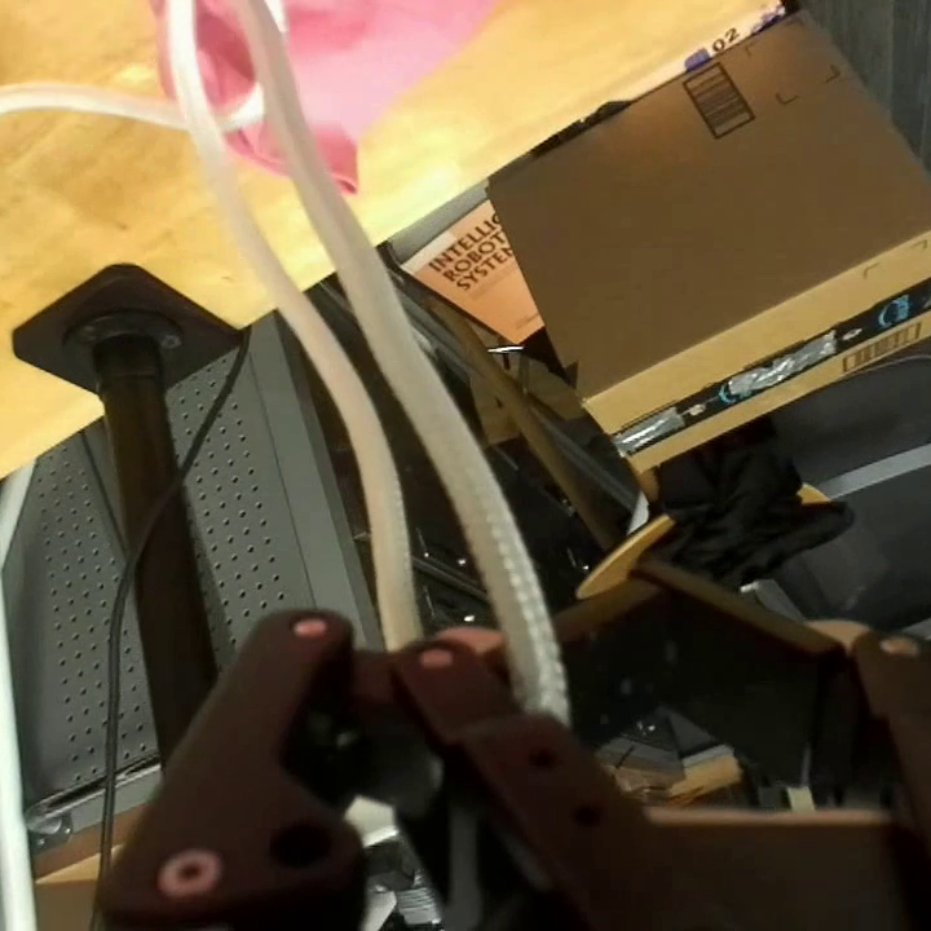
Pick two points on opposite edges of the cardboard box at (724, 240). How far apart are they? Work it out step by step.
True size ≈ 33.4 cm
Opposite edges: (547, 325), (910, 152)
Size in the image = √((910 − 547)² + (325 − 152)²) = 402 px
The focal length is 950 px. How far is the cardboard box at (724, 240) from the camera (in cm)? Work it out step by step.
Distance = focal length × true size ÷ size in the image = 950 × 33.4 ÷ 402 = 78.9 cm
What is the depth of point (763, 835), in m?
0.091
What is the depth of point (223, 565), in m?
1.171
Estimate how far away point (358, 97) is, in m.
0.362
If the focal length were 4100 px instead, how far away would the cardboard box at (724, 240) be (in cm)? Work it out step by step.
Distance = focal length × true size ÷ size in the image = 4100 × 33.4 ÷ 402 = 340.6 cm
